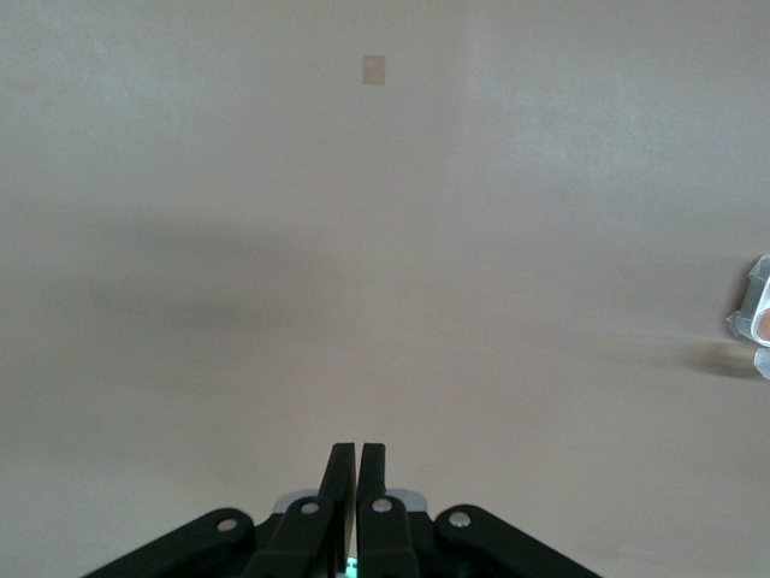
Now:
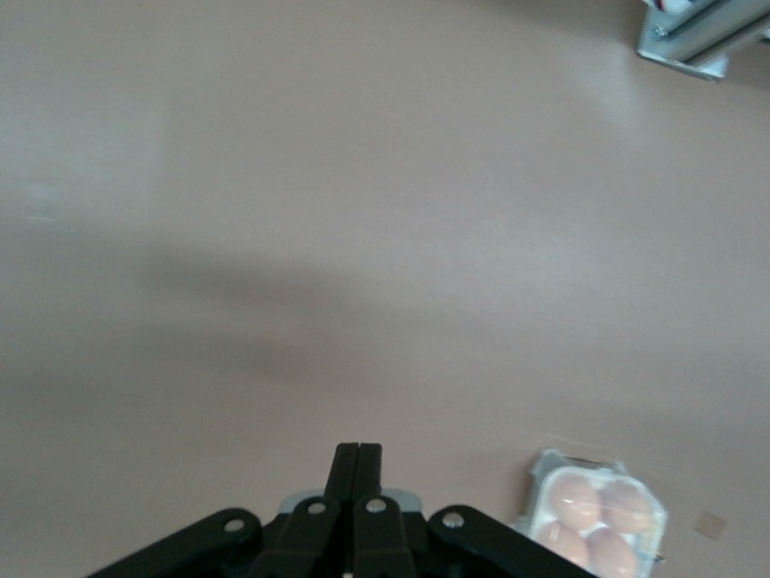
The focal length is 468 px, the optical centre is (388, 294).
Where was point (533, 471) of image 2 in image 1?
[751, 273]
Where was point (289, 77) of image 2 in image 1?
out of view
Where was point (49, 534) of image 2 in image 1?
[379, 331]
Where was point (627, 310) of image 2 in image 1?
out of view
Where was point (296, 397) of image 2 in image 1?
[566, 219]
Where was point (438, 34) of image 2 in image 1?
out of view
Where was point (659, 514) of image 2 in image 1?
out of view
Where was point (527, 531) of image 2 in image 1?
[747, 318]
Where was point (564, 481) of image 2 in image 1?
out of view
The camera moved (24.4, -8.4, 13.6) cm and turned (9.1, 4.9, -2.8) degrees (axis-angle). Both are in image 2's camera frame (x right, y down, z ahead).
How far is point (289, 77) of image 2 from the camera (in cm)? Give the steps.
Same point in image 1: out of view, so can't triangulate
Estimated depth ≈ 39.4 cm
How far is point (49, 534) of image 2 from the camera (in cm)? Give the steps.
Same point in image 1: (379, 331)
Lens distortion: small
Corrected for the turn = (379, 331) rotated by (-9.1, -4.9, 2.8) degrees = (334, 406)
Parallax in x = 334 - 49 = 285 px
Pixels from centre = 334 - 388 = -54 px
Depth = (focal length * move right - pixels from centre * move ahead) / parallax = (468 * 24.4 - (-54) * 13.6) / 285 = (11419.2 - (-734.4)) / 285 = 12153.6 / 285 = 42.6 cm
